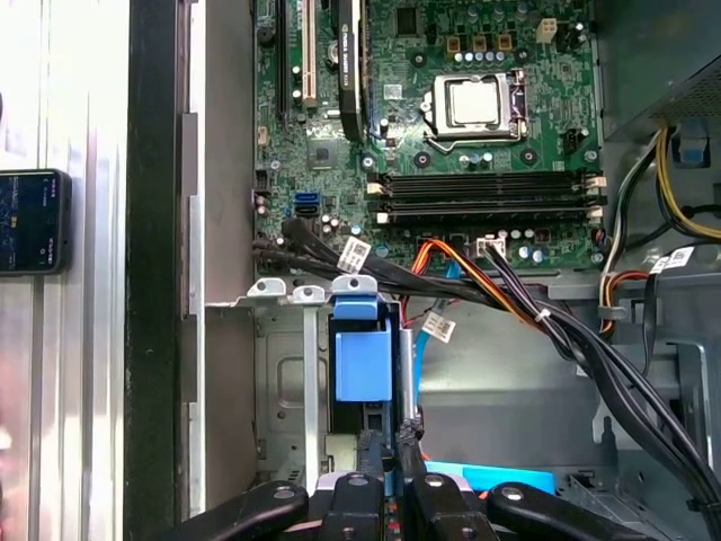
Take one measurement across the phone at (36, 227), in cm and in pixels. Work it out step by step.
True span ≈ 8.0 cm
Endpoints: (36, 169), (36, 274)
Apparent span = 274 - 169 = 105 px
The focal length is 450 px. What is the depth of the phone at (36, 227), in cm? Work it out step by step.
Depth = focal length × true span / apparent span = 450 × 8.0 / 105 = 34.3 cm
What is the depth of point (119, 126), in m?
0.35
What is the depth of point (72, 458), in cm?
33.1
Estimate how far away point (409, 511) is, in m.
0.12
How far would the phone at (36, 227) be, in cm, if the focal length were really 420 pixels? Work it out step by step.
Depth = focal length × true span / apparent span = 420 × 8.0 / 105 = 32.0 cm
